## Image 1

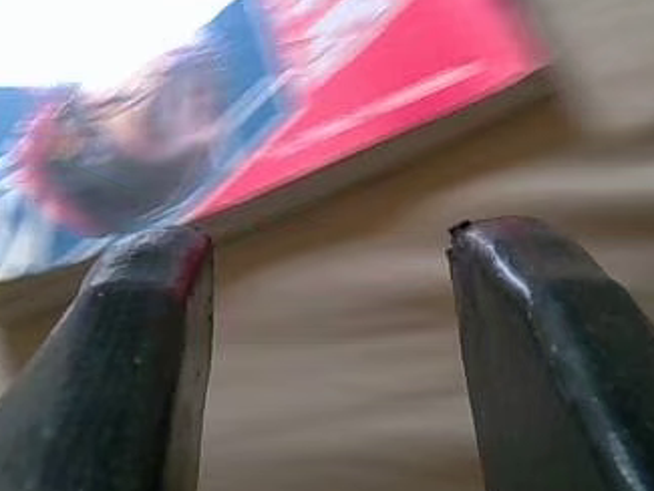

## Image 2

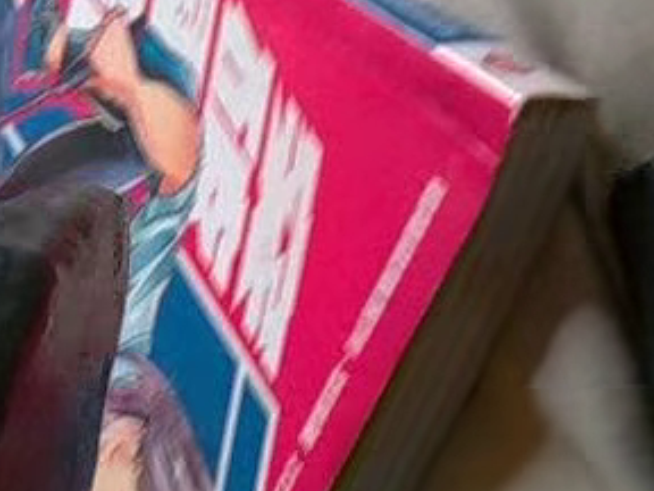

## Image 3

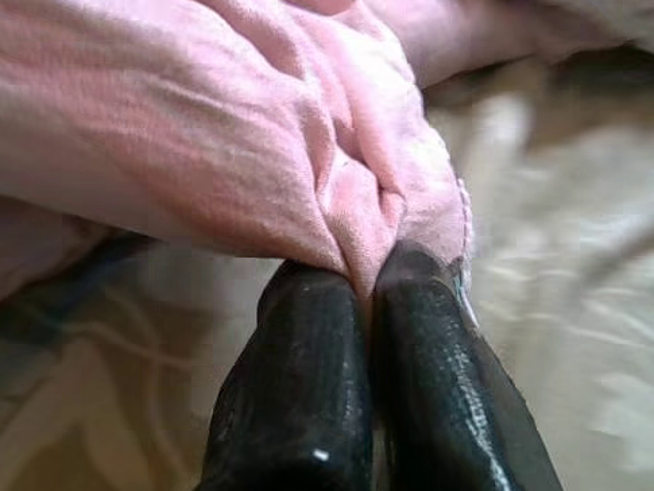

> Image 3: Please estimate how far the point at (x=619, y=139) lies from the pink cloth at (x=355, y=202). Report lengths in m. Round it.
0.22
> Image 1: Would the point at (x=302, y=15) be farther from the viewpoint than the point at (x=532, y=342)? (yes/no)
Yes
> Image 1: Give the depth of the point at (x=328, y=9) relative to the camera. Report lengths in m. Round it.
0.18
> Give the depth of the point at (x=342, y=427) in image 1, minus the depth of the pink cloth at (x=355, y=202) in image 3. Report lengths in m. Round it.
0.08
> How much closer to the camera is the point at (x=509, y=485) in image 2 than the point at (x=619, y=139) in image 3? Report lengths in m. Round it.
0.15
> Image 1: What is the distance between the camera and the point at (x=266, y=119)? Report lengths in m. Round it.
0.18
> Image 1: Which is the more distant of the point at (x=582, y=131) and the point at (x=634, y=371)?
point at (x=582, y=131)
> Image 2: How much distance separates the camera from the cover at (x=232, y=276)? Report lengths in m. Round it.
0.13
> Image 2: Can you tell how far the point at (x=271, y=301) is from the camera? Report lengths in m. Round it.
0.12
